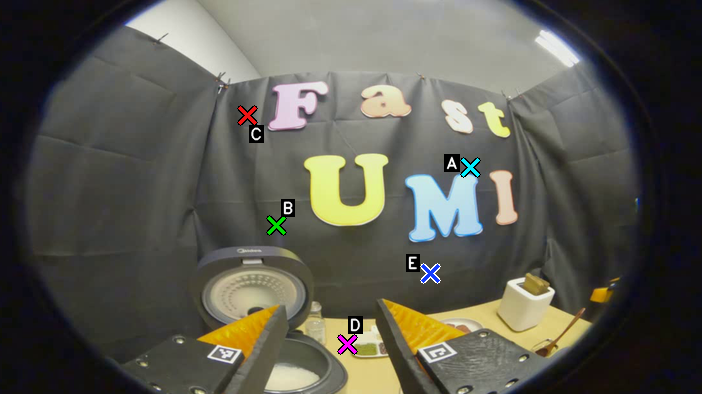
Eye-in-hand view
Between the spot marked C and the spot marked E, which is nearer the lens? the spot marked E
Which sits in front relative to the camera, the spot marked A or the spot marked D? the spot marked D
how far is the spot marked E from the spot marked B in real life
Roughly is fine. approximately 0.71 metres
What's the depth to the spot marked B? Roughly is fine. approximately 0.81 metres
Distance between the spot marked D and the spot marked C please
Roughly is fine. approximately 1.26 metres
